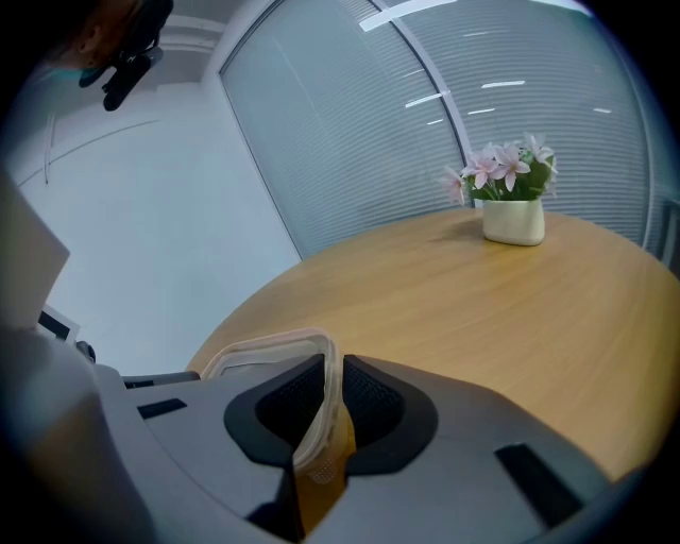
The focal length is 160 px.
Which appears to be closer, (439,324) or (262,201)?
(439,324)

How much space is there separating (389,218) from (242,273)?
35.79 inches

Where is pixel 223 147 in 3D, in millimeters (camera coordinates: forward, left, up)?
(755, 771, 832)

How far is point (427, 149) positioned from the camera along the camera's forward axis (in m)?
0.474

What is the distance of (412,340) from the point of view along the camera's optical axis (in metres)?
0.142

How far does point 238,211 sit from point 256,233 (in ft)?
0.579

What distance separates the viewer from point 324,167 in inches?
27.08

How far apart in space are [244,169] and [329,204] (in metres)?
0.637

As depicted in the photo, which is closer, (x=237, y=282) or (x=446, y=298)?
(x=446, y=298)

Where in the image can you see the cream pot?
(512,222)

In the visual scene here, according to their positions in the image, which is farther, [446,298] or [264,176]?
[264,176]

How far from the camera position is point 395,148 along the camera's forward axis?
523 mm

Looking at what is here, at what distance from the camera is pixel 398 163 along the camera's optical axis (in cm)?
55.0

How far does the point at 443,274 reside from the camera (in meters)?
0.211

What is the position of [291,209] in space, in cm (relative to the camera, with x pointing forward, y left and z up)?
(90.6, 29.3, 38.0)

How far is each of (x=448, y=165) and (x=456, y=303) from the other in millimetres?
608

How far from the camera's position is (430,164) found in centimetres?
49.8

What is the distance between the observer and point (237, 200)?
842mm
